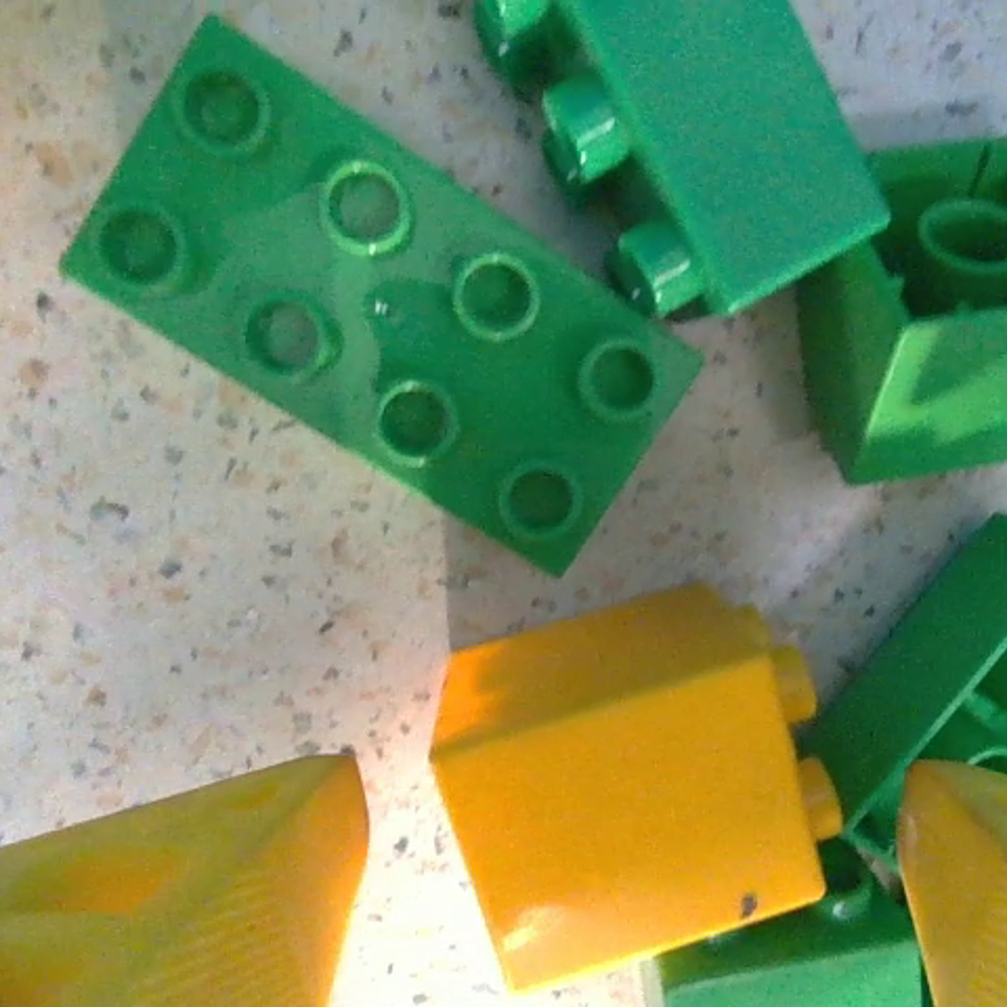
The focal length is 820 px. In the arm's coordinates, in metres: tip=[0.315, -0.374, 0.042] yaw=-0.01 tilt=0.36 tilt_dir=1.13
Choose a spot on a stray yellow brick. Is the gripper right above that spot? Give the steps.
Stray yellow brick: pixel (615, 794)
Where the gripper would land: (629, 802)
Offset right in the image ≈ -0.002 m
Offset up in the image ≈ 0.003 m
Image right, in the arm's axes = (cos(yaw), sin(yaw)) = (cos(-0.01), sin(-0.01)) = (1.000, -0.010)
Image up, in the arm's axes = (-sin(yaw), cos(yaw)) = (0.010, 1.000)
Move = offset right × image right + offset up × image up = -0.002 × (1.000, -0.010) + 0.003 × (0.010, 1.000) = (-0.002, 0.003) m
Goal = tip + move = (0.315, -0.374) + (-0.002, 0.003) = (0.313, -0.371) m
Length of the move = √((-0.002)² + 0.003²) = 0.004 m
Lined up (within 0.02 m)? 0.004 < 0.02, so yes
